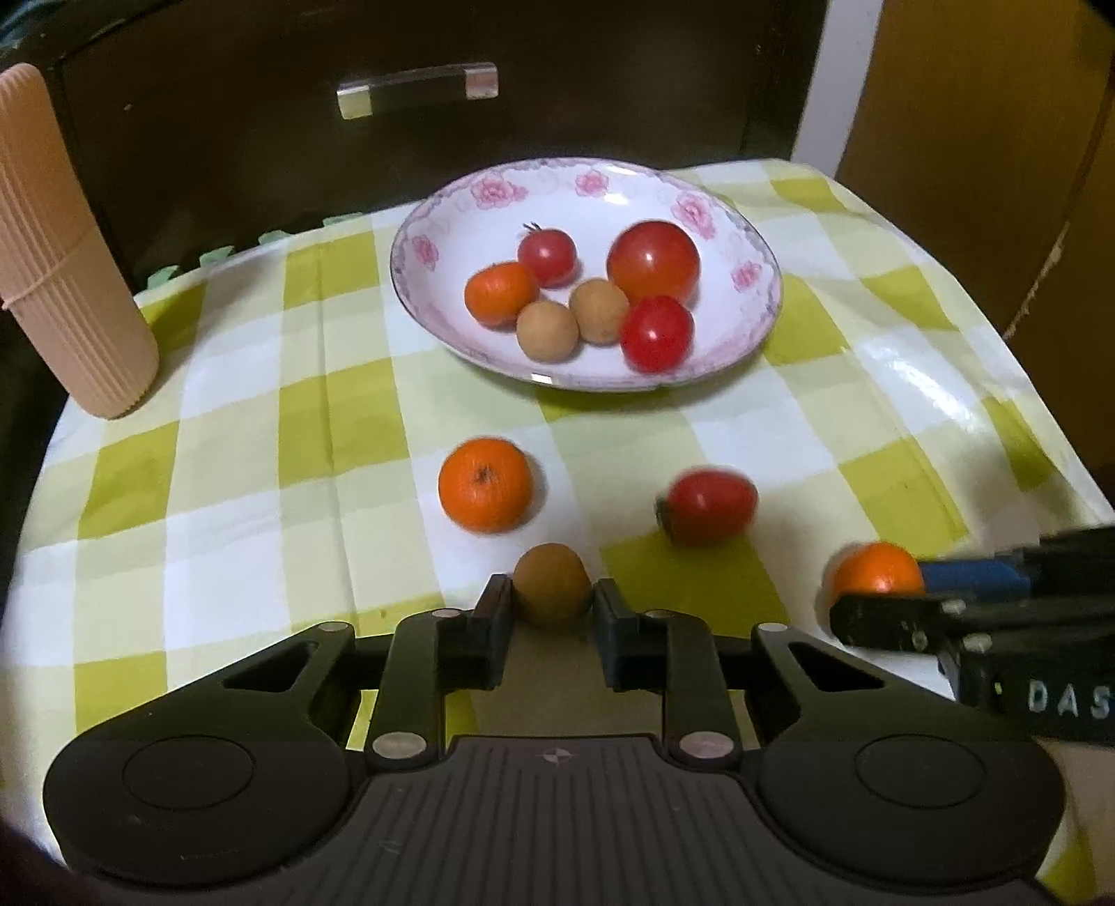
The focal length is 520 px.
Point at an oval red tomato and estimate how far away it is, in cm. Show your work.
Location: (709, 504)
Edges: (656, 507), (756, 507)
Span in the image = 756 - 656 = 100 px
Physical span ~ 3.6 cm
Depth = focal length * physical span / span in the image = 520 * 3.6 / 100 = 18.7 cm
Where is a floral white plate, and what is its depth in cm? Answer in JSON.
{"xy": [757, 277], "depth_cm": 22.8}
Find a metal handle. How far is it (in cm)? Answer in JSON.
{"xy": [418, 88], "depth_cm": 22.6}
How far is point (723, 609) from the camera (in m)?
0.17
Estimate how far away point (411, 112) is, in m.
0.25
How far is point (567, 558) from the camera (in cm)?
15.1
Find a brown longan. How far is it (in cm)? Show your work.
Location: (550, 585)
Edges: (552, 543), (552, 629)
Span in the image = 629 - 543 = 86 px
Physical span ~ 2.6 cm
Depth = focal length * physical span / span in the image = 520 * 2.6 / 86 = 15.7 cm
